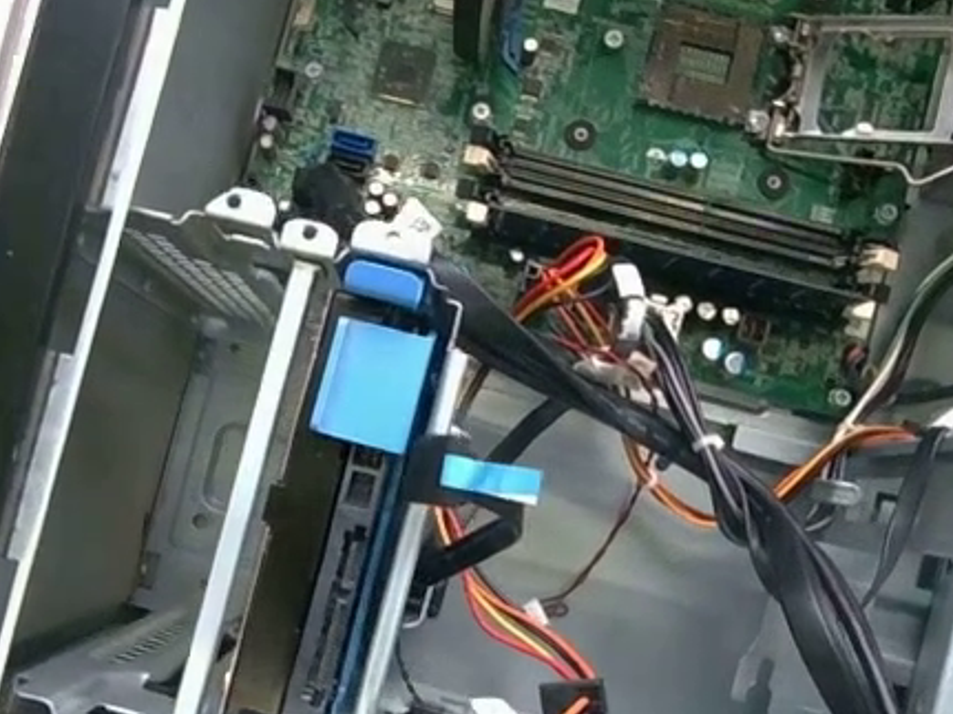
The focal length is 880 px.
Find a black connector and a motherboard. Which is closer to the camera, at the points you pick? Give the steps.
Black connector: pixel (558, 697), depth ≈ 21.3 cm
Motherboard: pixel (527, 85), depth ≈ 33.4 cm
Comparison: 21.3 < 33.4
Closer: black connector
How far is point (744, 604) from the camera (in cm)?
34.4
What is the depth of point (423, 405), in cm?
19.9
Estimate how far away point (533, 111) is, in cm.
33.5
